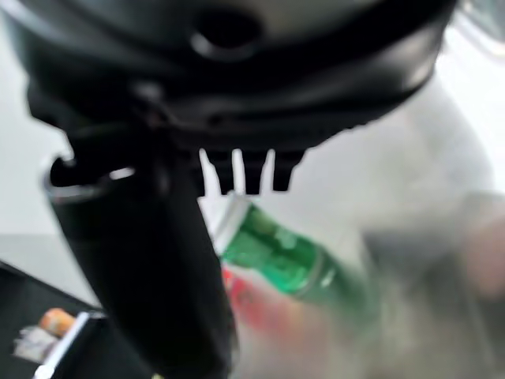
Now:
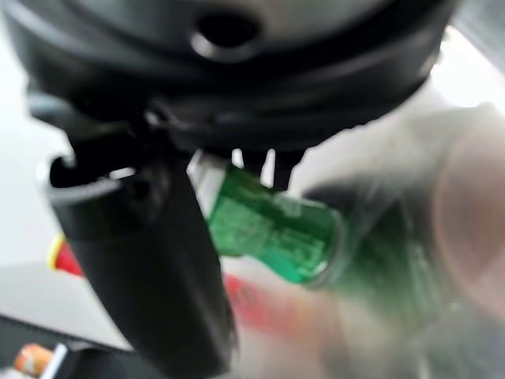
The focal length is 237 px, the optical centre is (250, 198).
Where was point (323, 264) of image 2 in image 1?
[305, 281]
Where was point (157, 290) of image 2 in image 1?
on the gripper
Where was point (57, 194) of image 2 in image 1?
on the gripper
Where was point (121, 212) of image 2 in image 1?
on the gripper
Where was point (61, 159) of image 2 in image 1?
on the gripper
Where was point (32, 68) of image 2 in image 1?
on the gripper
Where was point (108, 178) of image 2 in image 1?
on the gripper
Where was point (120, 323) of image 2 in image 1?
on the gripper
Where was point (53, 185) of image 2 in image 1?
on the gripper
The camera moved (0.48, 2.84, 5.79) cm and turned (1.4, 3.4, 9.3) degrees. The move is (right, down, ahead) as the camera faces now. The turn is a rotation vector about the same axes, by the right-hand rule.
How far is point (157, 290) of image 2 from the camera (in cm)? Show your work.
Same point in image 1: it moves with the camera, so can't triangulate
Depth ≈ 5.9 cm
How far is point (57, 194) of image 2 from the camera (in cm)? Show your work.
Same point in image 1: it moves with the camera, so can't triangulate
Depth ≈ 4.7 cm
